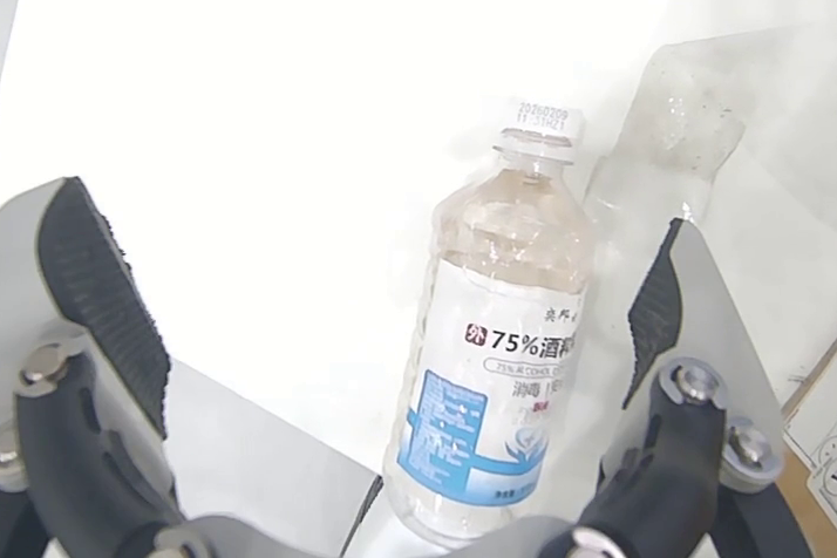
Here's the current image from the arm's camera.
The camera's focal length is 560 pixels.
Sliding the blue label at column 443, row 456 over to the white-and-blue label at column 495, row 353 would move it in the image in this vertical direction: up.
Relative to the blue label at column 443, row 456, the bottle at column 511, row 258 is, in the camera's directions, 2.3 cm right, 7.8 cm up and 1.4 cm back.
